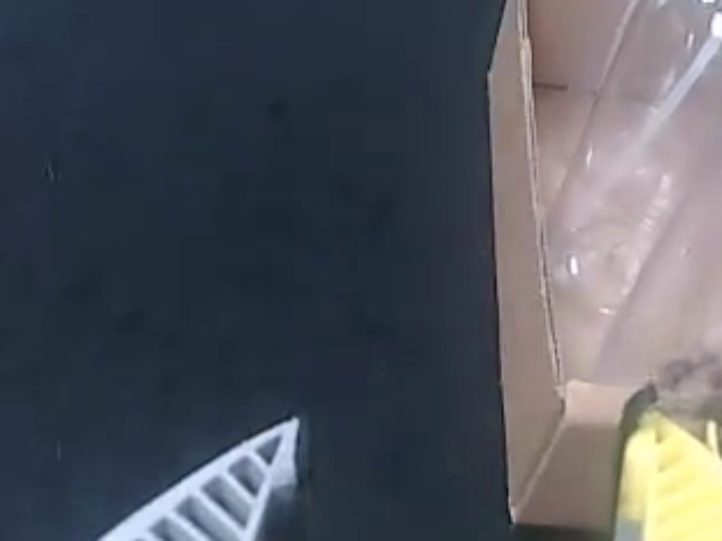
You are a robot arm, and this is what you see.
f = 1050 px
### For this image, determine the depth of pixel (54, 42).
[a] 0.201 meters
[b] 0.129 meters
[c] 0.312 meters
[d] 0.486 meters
[c]

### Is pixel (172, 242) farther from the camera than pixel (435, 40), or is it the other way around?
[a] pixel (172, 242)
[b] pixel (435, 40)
[b]

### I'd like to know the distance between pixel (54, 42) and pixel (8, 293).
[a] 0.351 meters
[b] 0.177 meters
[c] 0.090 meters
[c]

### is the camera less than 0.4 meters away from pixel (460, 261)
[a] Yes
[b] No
[a]

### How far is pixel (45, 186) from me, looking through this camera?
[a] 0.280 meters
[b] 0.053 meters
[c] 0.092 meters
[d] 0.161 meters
[a]

